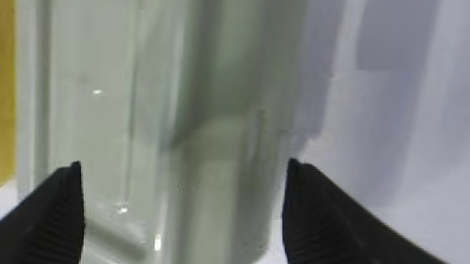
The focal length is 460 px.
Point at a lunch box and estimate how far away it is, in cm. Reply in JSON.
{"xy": [147, 97], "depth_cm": 13.6}
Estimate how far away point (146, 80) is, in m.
0.136
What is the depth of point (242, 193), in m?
0.131
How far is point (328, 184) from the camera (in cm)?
10.4
